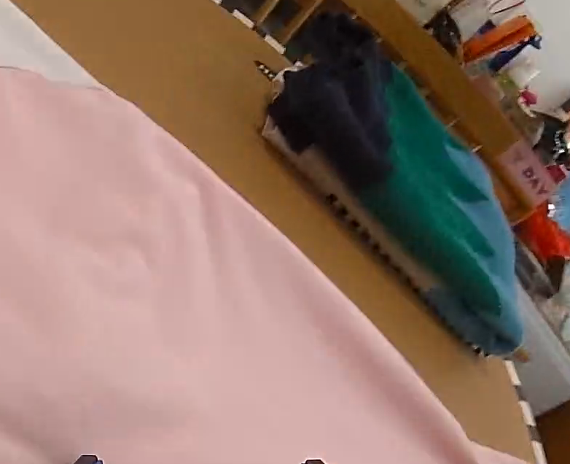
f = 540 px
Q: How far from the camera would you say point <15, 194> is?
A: about 184 mm
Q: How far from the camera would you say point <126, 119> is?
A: about 255 mm
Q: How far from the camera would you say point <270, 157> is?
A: about 379 mm
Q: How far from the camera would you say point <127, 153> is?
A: about 243 mm
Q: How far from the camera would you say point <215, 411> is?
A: about 195 mm
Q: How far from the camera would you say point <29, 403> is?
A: about 143 mm
